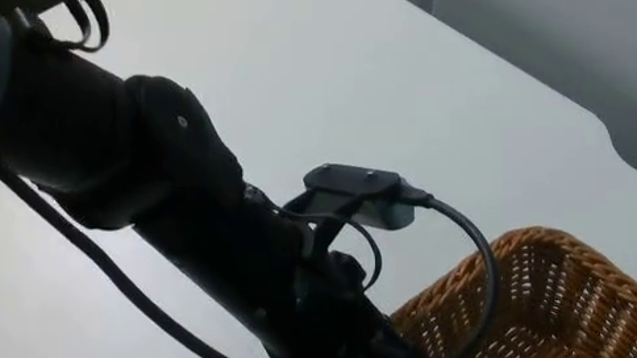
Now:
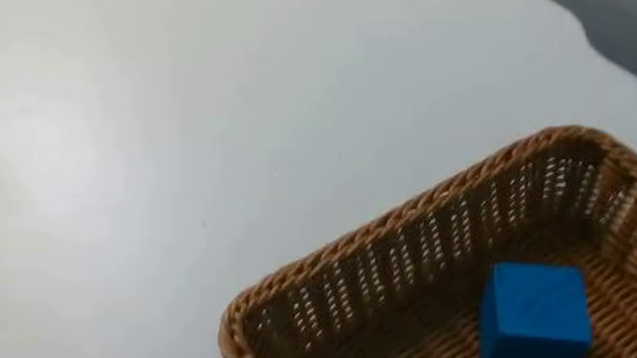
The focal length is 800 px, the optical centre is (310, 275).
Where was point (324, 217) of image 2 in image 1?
hidden
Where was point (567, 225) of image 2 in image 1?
[539, 323]
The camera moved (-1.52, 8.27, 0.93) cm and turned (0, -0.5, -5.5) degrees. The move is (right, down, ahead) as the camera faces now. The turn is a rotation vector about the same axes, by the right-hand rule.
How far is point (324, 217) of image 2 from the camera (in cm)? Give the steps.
Same point in image 1: hidden, so can't triangulate
Depth by eye ≈ 55.9 cm
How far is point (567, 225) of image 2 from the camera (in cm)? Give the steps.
Same point in image 1: (539, 323)
Lens distortion: small
Corrected for the turn = (539, 323) rotated by (0, 0.5, 5.5) degrees = (541, 345)
Parallax in y = 345 - 225 = 120 px
Pixels from centre = 345 - 275 = 70 px
Depth = (focal length * move down - pixels from centre * move ahead) / parallax = (800 * 8.27 - 70 * 0.93) / 120 = (6616 - 65.1) / 120 = 6550.9 / 120 = 54.6 cm
